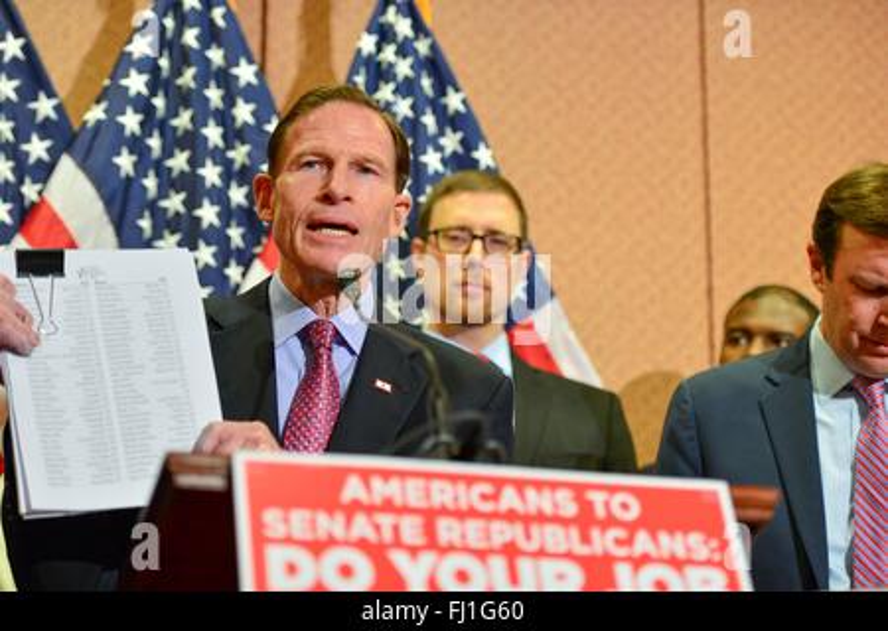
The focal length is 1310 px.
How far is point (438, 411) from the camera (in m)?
1.39
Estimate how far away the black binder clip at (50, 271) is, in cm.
190.9
